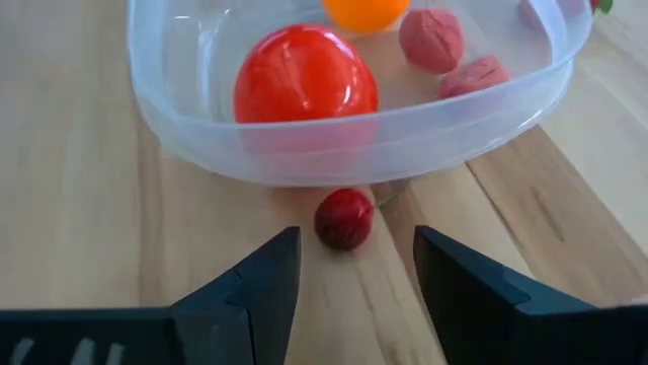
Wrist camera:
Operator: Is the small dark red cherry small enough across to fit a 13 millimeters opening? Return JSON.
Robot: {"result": false}
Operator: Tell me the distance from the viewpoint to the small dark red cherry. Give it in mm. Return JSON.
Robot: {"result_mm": 125}
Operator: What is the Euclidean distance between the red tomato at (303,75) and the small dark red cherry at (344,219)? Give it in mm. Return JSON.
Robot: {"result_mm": 54}
